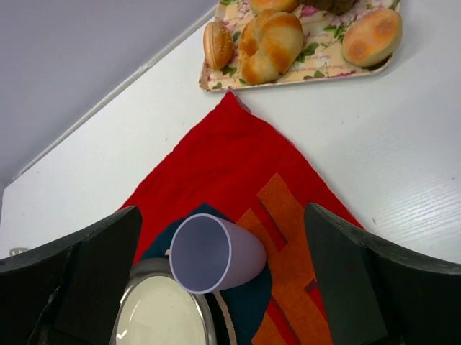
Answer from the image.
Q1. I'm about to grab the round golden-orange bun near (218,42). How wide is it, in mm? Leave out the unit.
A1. 46

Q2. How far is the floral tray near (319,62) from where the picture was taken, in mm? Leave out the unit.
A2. 386

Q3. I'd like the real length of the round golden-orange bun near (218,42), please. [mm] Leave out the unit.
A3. 73

